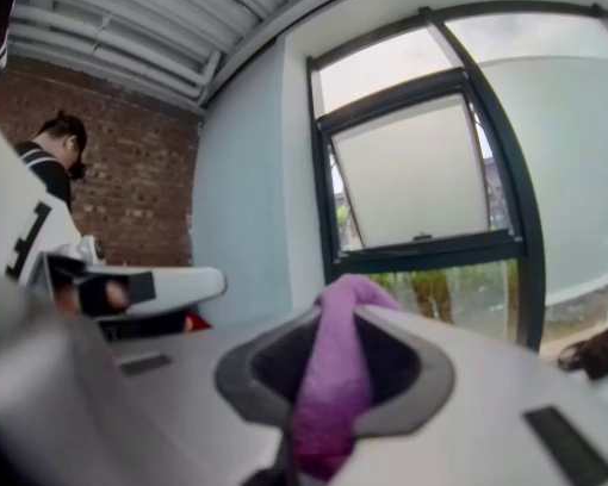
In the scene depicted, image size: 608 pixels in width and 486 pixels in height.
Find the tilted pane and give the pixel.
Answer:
(417,176)

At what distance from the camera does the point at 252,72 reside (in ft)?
3.133

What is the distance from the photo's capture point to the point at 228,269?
3.262 ft

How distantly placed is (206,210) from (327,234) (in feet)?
2.868

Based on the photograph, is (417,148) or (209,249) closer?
(417,148)

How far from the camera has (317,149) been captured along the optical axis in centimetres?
89.0

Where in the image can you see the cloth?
(334, 379)

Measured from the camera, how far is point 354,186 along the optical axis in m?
1.028

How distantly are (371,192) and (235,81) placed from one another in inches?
55.04

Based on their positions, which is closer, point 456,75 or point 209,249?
point 456,75

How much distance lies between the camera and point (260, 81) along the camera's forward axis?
867 millimetres

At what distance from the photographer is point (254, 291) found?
0.841 meters

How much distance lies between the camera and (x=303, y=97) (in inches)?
34.74

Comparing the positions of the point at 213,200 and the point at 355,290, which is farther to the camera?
the point at 213,200

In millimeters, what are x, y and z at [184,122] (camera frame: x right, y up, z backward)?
(-1132, 1043, -1305)

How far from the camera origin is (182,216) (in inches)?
53.30

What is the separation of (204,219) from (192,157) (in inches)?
26.43

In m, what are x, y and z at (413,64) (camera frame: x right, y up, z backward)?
(0.587, 1.018, -0.614)

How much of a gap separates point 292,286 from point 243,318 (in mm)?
416
